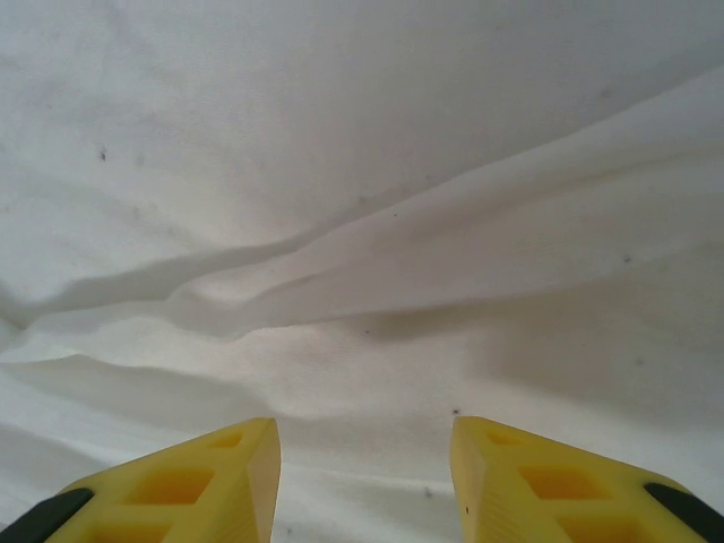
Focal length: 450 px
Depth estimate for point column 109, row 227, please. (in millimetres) ~144 mm
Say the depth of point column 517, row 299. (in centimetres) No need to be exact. ~10 cm
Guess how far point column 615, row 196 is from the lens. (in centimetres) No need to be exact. ~9 cm
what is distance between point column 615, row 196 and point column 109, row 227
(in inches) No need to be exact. ~6 in
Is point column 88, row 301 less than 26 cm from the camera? yes
